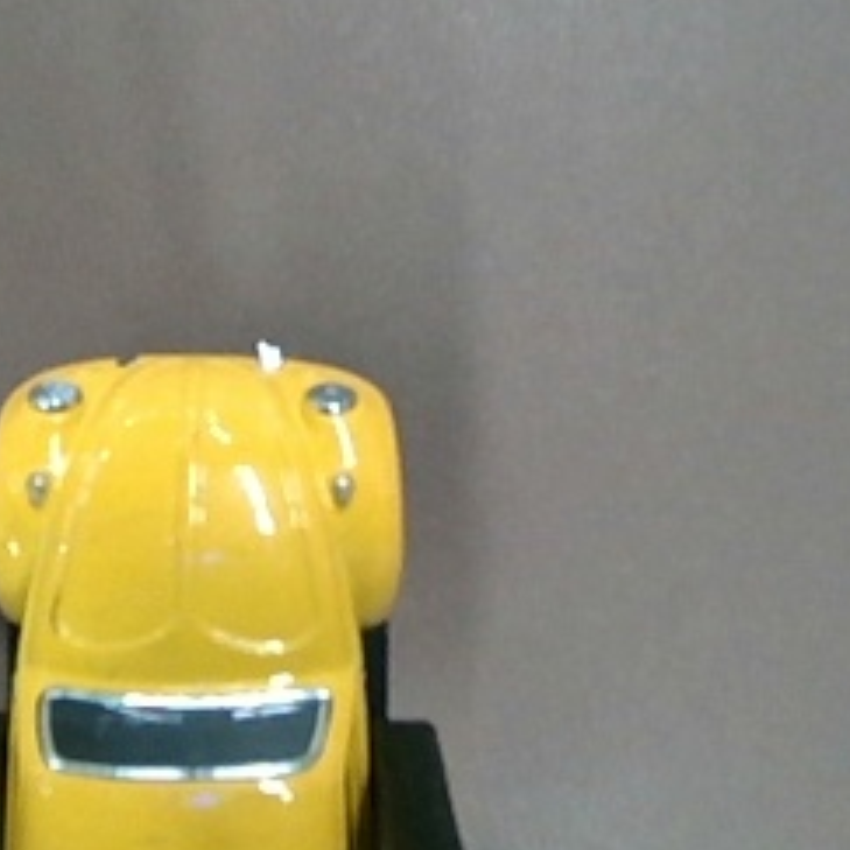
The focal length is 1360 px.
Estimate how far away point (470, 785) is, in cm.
17.0
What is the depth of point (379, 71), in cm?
17.0
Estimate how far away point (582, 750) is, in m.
0.170
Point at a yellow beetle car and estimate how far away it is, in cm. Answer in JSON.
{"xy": [190, 508], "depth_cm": 14.0}
